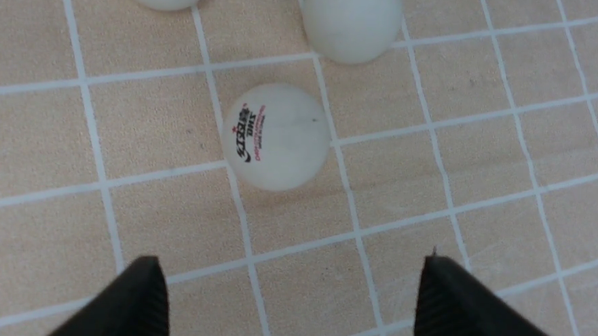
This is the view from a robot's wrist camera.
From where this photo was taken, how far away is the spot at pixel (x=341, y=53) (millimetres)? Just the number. 238
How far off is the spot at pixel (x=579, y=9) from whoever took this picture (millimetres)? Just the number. 319
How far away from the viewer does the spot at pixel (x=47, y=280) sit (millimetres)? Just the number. 204
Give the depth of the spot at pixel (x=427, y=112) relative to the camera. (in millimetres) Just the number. 273
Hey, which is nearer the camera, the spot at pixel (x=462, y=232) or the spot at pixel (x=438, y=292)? spot at pixel (x=438, y=292)
